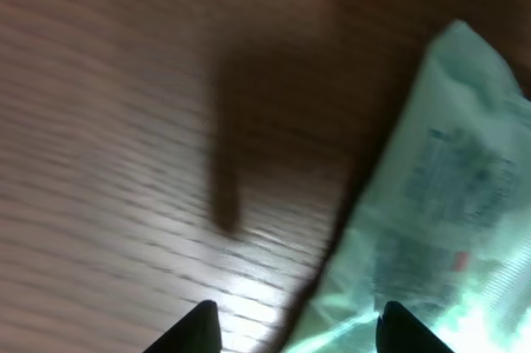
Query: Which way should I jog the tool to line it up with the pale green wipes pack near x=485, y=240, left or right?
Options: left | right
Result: right
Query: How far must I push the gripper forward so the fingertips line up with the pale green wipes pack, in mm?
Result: 8 mm
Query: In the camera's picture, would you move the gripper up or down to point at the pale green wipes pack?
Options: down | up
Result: up
